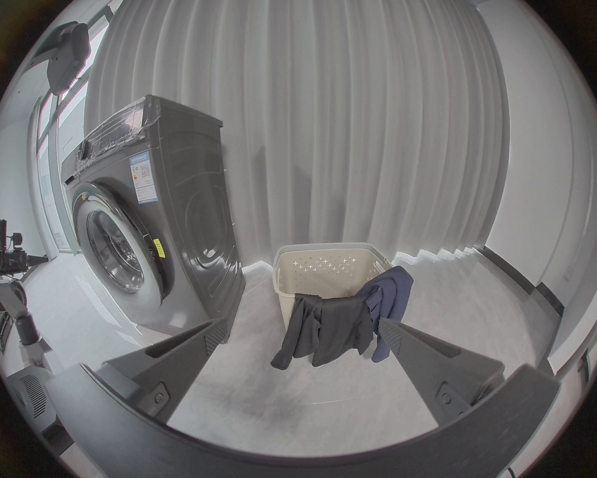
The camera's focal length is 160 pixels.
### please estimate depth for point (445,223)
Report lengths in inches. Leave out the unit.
38

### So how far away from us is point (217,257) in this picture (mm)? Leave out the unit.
572

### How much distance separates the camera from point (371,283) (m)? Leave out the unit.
0.48

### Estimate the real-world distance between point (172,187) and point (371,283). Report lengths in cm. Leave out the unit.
61

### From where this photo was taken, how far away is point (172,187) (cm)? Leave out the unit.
32

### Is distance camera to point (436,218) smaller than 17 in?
no

